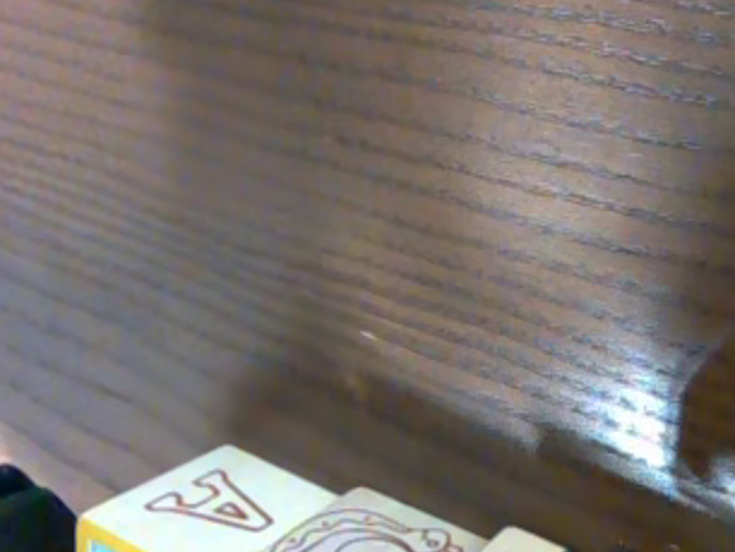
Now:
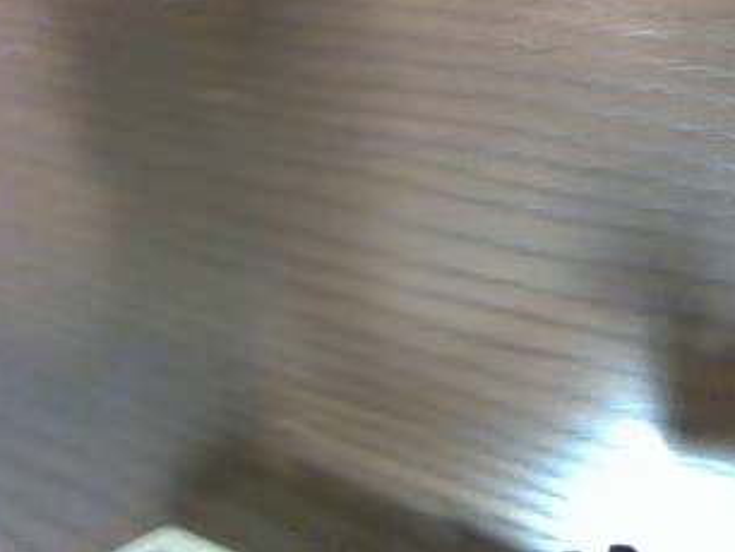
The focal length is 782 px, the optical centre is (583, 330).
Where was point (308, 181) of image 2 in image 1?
[403, 62]
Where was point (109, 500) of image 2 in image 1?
[161, 416]
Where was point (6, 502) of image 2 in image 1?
[49, 416]
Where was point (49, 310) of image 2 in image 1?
[102, 208]
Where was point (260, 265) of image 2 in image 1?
[342, 158]
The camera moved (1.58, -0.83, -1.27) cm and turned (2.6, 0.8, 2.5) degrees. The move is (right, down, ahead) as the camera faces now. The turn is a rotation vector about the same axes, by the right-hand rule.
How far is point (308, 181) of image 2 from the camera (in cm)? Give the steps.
Match in image 1: (403, 62)
Lens distortion: small
Without the rotation = (403, 62) rotated by (-2.6, -0.8, -2.5) degrees = (383, 108)
Disparity in x = 383 - 308 = 75 px
Pixels from centre = 383 - 583 = -200 px
Depth = (focal length * move right - pixels from centre * move ahead) / disparity = (782 * 1.58 - (-200) * (-1.27)) / 75 = (1235.56 - 254) / 75 = 981.56 / 75 = 13.1 cm
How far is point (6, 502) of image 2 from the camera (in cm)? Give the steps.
Match in image 1: (49, 416)
Lens distortion: too large to triangulate
Depth ≈ 17.5 cm
